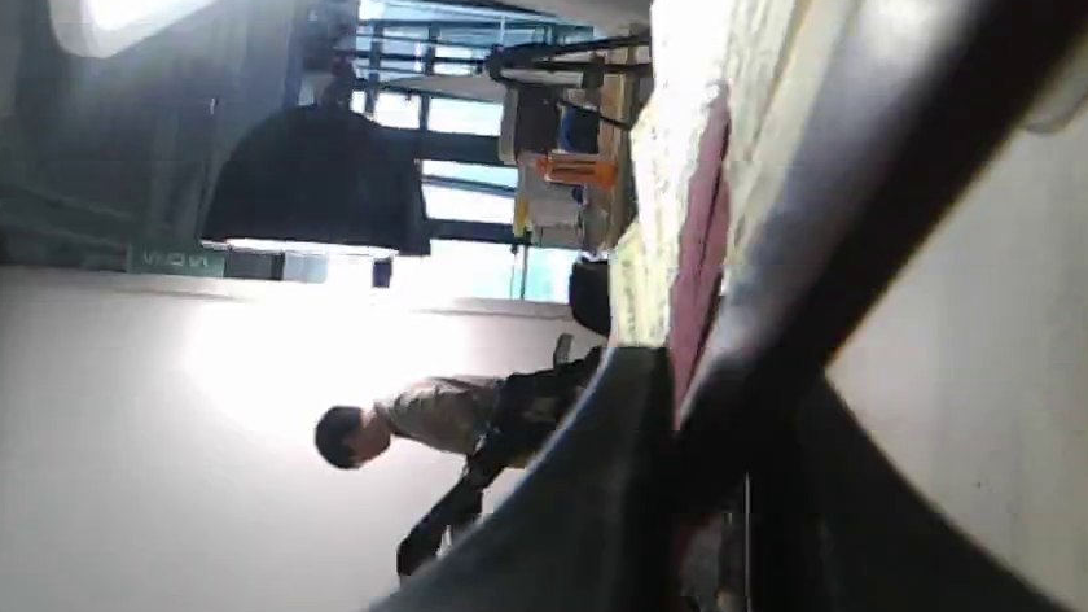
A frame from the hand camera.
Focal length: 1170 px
Input: What does the lamp at [317, 178] measure across?
Output: 0.63m
Input: what depth is the lamp at [317, 178] at
Output: 3.73m
